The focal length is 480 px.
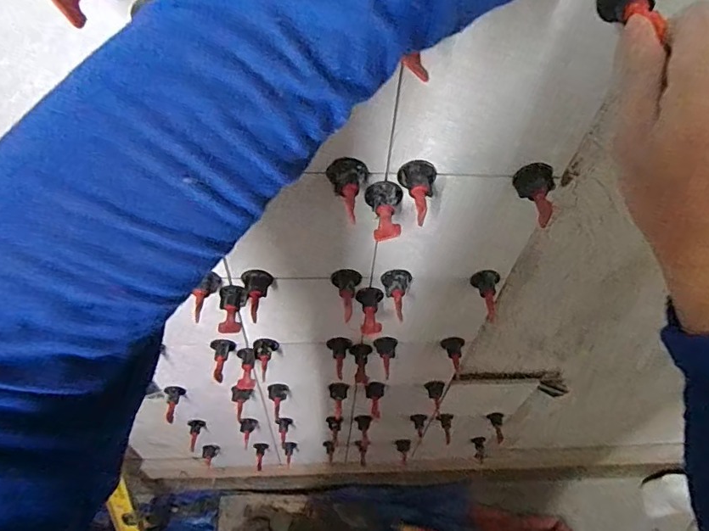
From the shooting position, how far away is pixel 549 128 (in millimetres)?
366

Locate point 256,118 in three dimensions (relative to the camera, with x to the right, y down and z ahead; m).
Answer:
(-0.032, -0.048, 0.155)

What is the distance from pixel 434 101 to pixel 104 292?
0.866 feet

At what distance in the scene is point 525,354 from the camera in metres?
0.737

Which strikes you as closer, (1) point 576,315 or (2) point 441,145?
(2) point 441,145

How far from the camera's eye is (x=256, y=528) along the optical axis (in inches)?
53.37

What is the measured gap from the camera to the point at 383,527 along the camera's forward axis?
4.548 ft

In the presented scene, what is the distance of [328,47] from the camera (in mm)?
155

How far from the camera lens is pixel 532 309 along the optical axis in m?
0.626

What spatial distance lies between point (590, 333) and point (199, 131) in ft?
2.229

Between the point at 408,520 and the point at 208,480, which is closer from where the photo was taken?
the point at 208,480

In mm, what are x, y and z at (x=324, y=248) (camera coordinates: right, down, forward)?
(-29, -17, 474)

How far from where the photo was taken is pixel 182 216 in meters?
0.156

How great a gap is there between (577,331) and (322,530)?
3.361ft

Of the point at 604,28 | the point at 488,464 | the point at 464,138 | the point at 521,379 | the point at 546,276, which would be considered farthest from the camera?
the point at 488,464

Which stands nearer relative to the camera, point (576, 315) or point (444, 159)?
point (444, 159)

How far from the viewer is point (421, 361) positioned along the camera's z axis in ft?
2.308

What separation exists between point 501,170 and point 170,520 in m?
1.383

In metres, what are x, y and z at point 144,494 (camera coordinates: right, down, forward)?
(-0.564, 0.617, 1.305)

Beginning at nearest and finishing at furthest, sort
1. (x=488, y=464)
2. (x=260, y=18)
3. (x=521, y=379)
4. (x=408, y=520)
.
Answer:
(x=260, y=18), (x=521, y=379), (x=488, y=464), (x=408, y=520)

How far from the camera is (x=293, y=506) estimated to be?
136.2 cm

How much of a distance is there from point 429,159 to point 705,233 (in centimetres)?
20.2

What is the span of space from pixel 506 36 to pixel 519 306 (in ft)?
1.285
